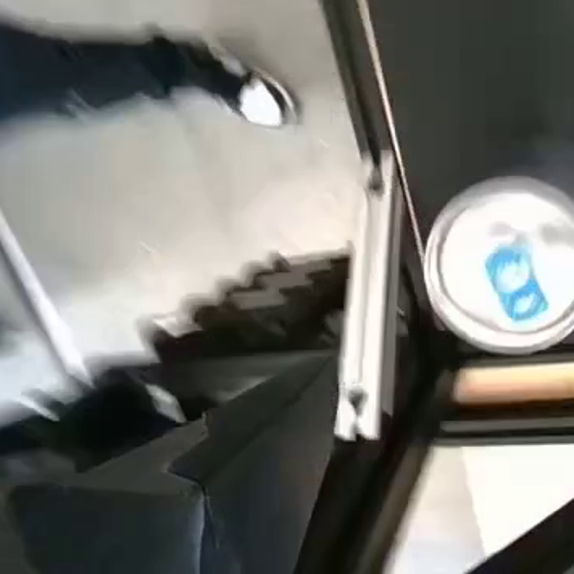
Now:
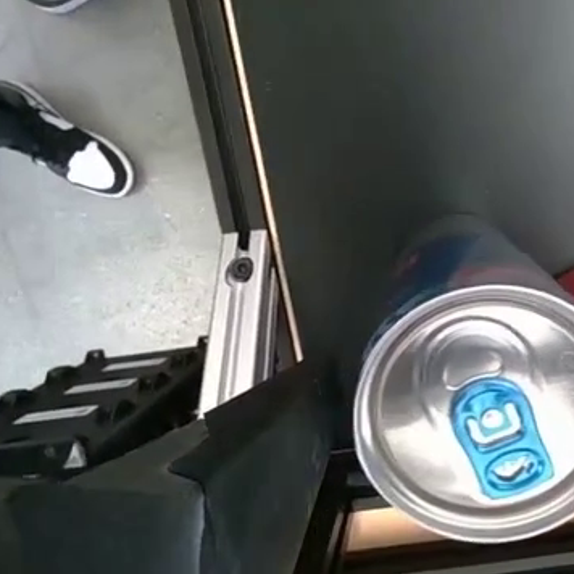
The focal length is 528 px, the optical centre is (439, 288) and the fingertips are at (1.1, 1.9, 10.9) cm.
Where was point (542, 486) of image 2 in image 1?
[544, 318]
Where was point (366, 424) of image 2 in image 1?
[434, 272]
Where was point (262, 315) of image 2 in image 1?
[391, 222]
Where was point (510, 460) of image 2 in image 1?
[523, 300]
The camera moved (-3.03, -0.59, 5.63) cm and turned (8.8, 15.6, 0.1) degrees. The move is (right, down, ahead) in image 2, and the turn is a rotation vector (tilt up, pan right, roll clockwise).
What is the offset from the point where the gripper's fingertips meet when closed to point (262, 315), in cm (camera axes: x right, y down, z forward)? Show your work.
In image 1: (391, 222)
Lens distortion: small
With the camera's turn undone = (391, 222) rotated by (-8.8, -15.6, -0.1) degrees = (239, 303)
Shift in x = 239 - 262 = -23 px
Pixels from centre = 239 - 439 = -200 px
Depth = (focal length · move right - pixels from centre · move ahead) / shift = (528 · (-3.03) - (-200) · 5.63) / (-23) = (-1599.84 - (-1126)) / (-23) = -473.84 / (-23) = 20.6 cm
Right of the camera = (x - centre x) · depth / focal length = (262 - 439) · 20.6 / 528 = -6.9 cm
Down from the camera = (y - centre y) · depth / focal length = (315 - 288) · 20.6 / 528 = 1.1 cm
From the fingertips = (right, down, depth) - fingertips = (-6.9, 1.1, 20.6) - (1.1, 1.9, 10.9) = (-8.0, -0.8, 9.7) cm
Would the fingertips close on that exact spot? no
